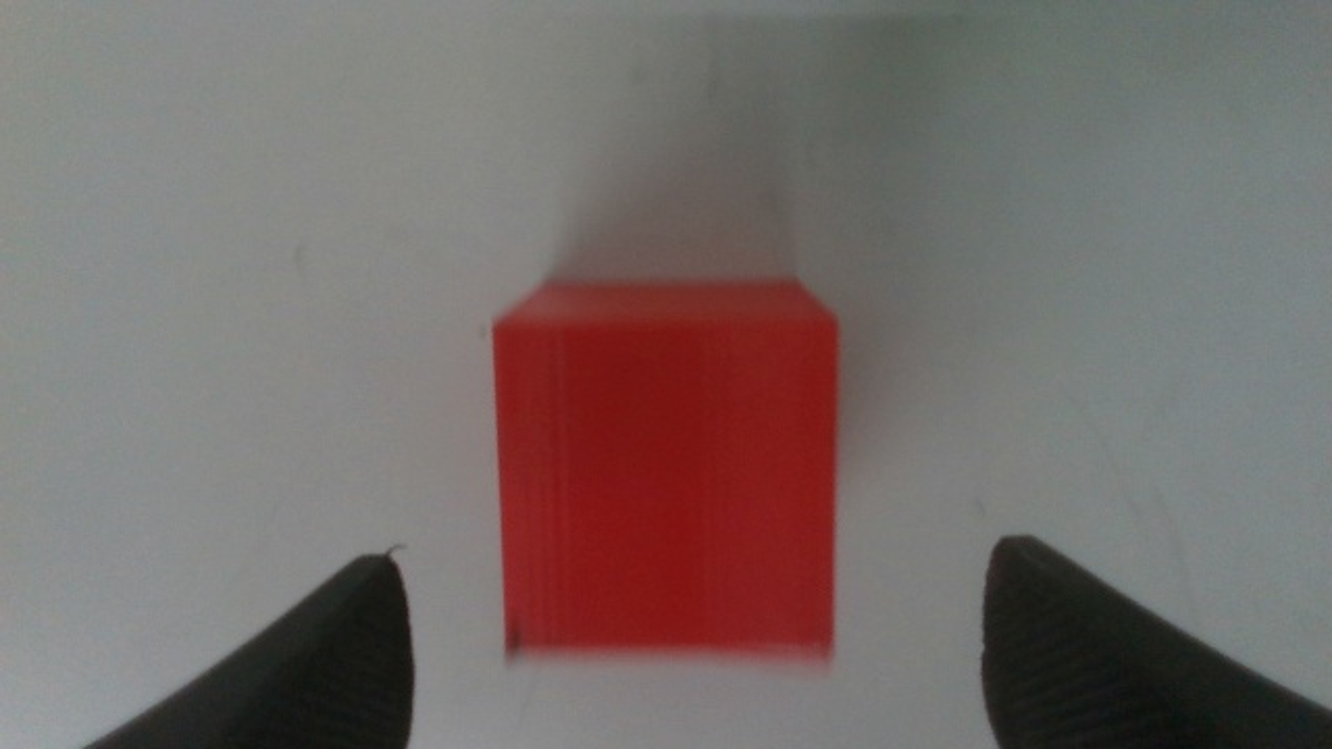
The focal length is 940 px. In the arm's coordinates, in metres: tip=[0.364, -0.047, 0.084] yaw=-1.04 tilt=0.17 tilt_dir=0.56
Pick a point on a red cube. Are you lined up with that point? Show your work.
Red cube: pixel (669, 377)
Spot straight below the gripper: (700, 529)
Gap right in the image ≈ -0.004 m
Gap up in the image ≈ 0.024 m
Image right, in the arm's axes = (cos(yaw), sin(yaw)) = (cos(-1.04), sin(-1.04)) = (0.506, -0.862)
Image up, in the arm's axes = (-sin(yaw), cos(yaw)) = (0.862, 0.506)
Move = gap right × image right + gap up × image up = -0.004 × (0.506, -0.862) + 0.024 × (0.862, 0.506) = (0.019, 0.016) m
Target = tip + move = (0.364, -0.047) + (0.019, 0.016) = (0.383, -0.031) m
Length of the move = √(0.019² + 0.016²) = 0.025 m
Lined up (within 0.02 m)? 0.025 ≥ 0.02, so no
